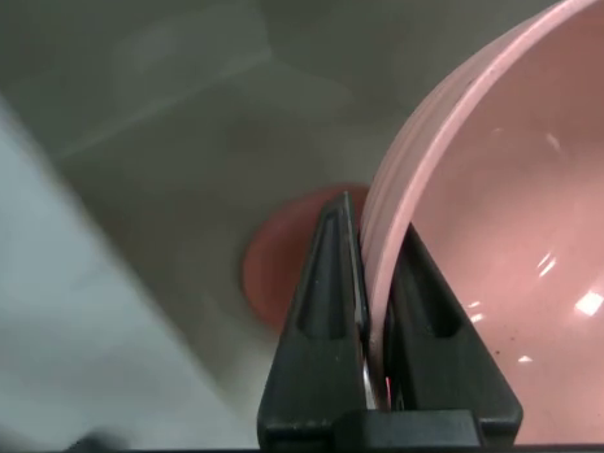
(1) Compute the depth of the point at (x=292, y=403) in camera coordinates. Give it in cm. Reply in plain English.
Solution: Maybe 6.6 centimeters.
(2) Depth check: is the point at (x=473, y=229) in front of the point at (x=398, y=323) from the camera's point of view?
Solution: Nope.
(3) Tell me how far into the scene the point at (x=499, y=332) sits, measured from the camera. Give it in cm. Reply in plain English.
Solution: 15.1 centimeters.
(4) Find the real distance, not the image one, between the point at (x=473, y=229) and the point at (x=398, y=323). Give it in cm. Reply in plain English.
Solution: Roughly 7.8 centimeters in a straight line.
(5) More than 62 centimeters between the camera and the point at (x=229, y=309)?
Solution: Nope.
